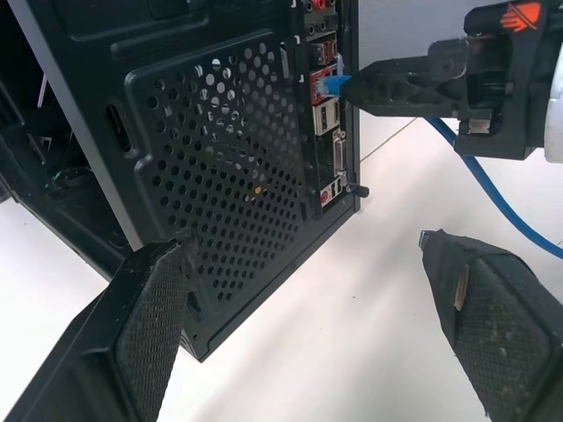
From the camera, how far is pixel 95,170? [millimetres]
~145 millimeters

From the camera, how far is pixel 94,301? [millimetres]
~67 millimeters

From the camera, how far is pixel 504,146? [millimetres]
~142 millimeters

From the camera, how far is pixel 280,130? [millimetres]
~210 millimeters

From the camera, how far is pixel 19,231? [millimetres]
~383 millimeters

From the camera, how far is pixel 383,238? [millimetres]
~293 millimeters

